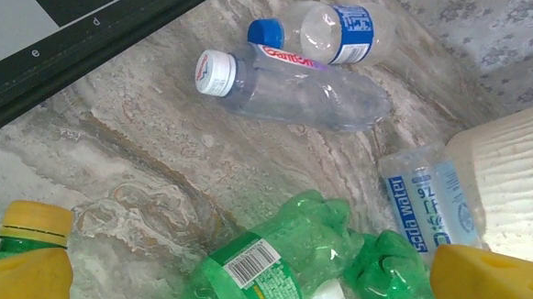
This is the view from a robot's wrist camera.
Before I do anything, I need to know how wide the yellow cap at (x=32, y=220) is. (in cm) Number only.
1.7

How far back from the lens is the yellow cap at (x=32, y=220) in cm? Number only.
16.3

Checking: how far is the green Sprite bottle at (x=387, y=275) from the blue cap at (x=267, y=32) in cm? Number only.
21.0

